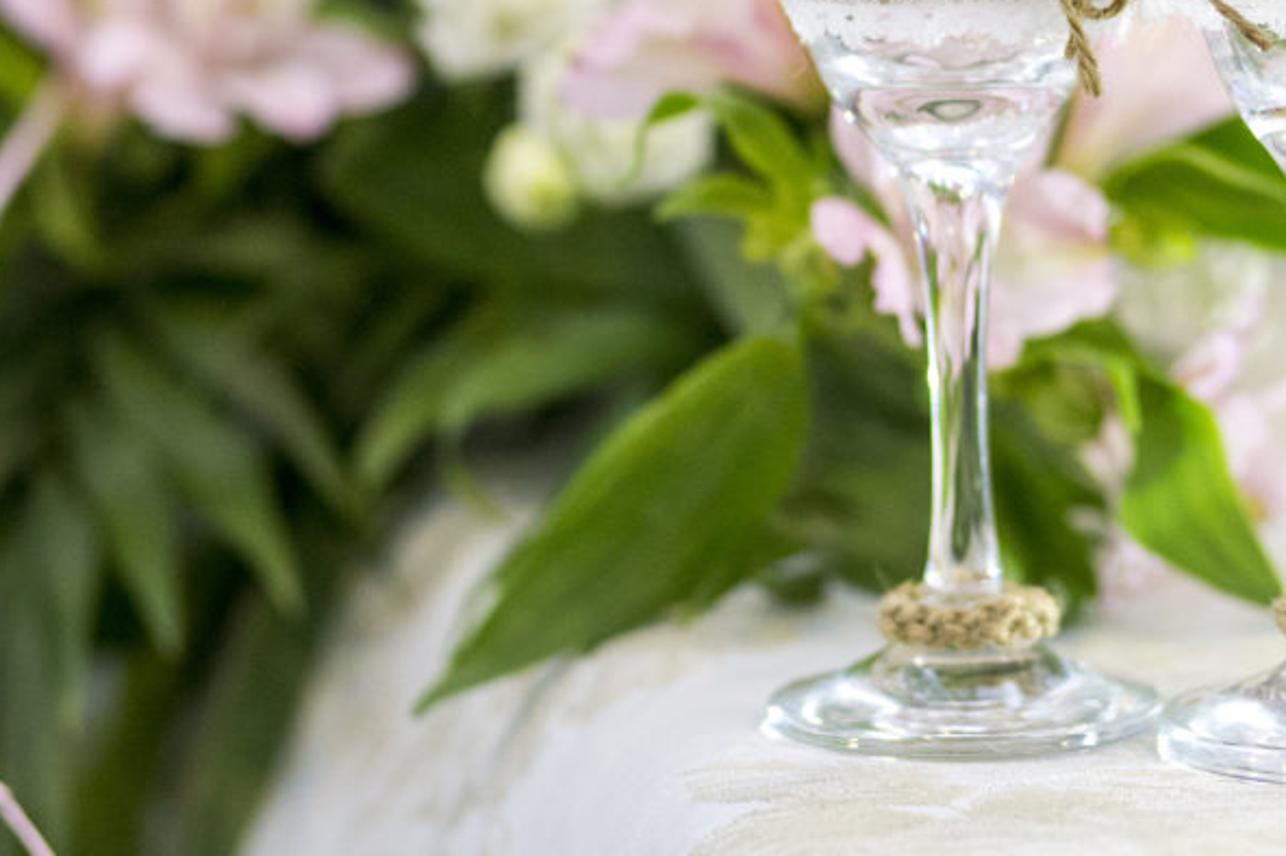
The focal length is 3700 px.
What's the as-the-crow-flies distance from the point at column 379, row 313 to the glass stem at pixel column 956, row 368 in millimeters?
That's roughly 261 millimeters.
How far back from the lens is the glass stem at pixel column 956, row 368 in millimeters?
Maybe 526 millimeters.
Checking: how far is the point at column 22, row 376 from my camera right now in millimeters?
Looks like 736 millimeters.
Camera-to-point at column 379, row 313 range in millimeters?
Close to 763 millimeters.
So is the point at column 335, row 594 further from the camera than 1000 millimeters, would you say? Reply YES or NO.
NO.
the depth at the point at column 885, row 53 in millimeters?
512 millimeters from the camera.
